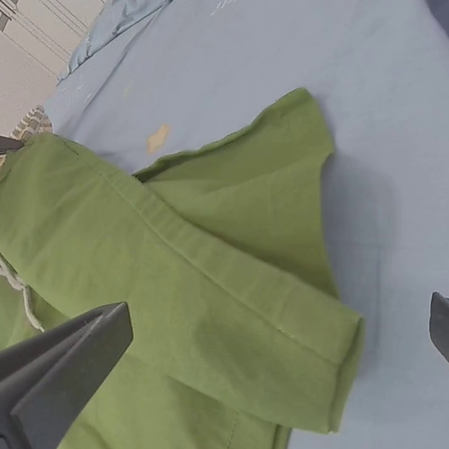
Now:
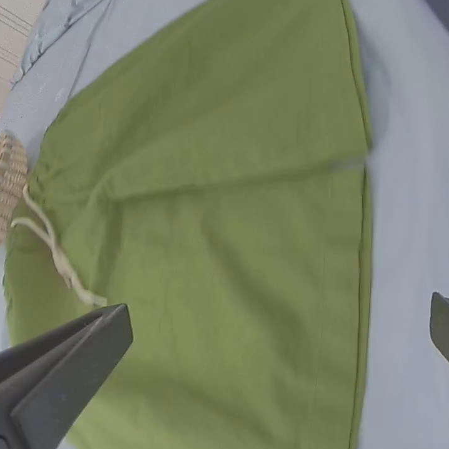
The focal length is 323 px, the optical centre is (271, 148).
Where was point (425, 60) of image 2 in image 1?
[432, 100]
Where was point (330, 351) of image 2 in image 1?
[237, 433]
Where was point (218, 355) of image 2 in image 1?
[131, 394]
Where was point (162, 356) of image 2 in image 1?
hidden
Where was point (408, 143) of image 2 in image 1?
[390, 198]
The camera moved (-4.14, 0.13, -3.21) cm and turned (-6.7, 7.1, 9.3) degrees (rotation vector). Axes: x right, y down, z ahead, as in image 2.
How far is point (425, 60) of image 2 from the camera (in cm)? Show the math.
Match in image 1: (432, 100)
Lens distortion: too large to triangulate
Estimated depth ~ 19.0 cm
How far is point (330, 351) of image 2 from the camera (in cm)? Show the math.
Match in image 1: (237, 433)
Lens distortion: too large to triangulate
Estimated depth ~ 15.3 cm
